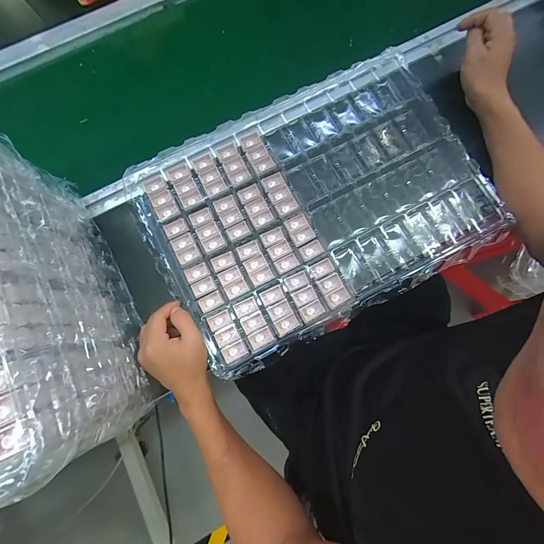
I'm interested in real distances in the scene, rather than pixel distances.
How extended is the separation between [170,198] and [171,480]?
1.116m

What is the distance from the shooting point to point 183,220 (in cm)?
43.2

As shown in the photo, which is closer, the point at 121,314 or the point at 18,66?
the point at 121,314

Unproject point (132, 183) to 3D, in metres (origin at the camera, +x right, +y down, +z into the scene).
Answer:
(-0.217, -0.138, 0.440)

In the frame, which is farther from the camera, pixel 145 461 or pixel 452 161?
pixel 145 461

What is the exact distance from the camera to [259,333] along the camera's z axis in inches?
16.12

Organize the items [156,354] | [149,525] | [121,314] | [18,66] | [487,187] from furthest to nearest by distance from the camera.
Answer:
[149,525] → [18,66] → [487,187] → [121,314] → [156,354]

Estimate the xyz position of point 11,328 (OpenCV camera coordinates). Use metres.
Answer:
(-0.233, 0.050, 0.252)

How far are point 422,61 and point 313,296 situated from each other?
0.465 meters

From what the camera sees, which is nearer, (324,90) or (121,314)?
(121,314)

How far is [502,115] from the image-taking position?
0.435m

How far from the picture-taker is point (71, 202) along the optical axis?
1.331ft

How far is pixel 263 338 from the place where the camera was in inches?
16.20

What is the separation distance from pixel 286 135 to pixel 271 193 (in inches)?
4.29

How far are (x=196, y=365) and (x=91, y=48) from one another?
62.4 cm

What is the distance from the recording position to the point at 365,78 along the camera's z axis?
0.481 metres

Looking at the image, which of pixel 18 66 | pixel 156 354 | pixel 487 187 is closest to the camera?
pixel 156 354

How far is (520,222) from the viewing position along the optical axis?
41.6 centimetres

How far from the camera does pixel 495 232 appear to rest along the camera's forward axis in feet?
1.368

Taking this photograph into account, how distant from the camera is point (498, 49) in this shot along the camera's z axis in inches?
16.14

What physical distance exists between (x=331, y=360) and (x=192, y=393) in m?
0.230

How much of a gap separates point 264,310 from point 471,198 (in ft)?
1.209

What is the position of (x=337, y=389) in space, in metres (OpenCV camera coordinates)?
(0.099, 0.179, 0.429)
